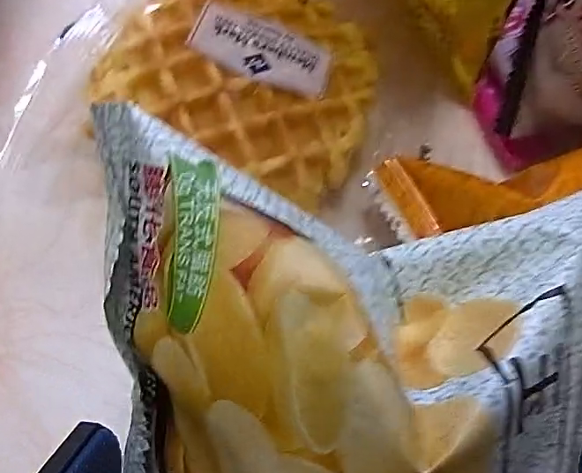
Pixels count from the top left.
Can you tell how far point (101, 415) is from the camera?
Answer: 142 mm
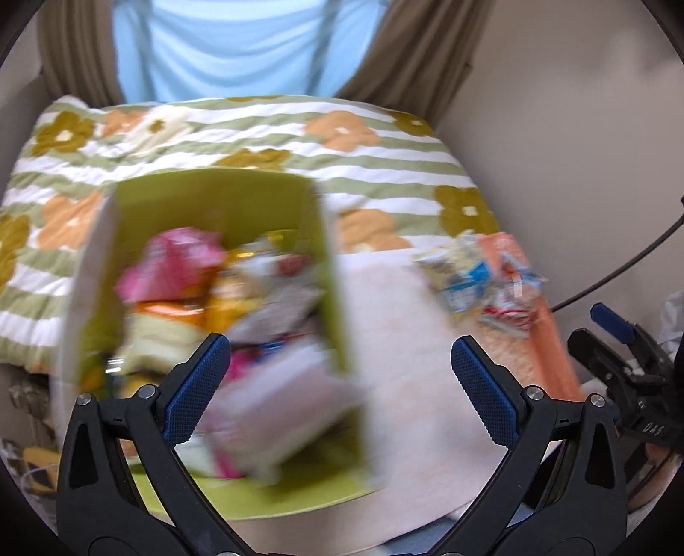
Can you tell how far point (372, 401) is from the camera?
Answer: 293 mm
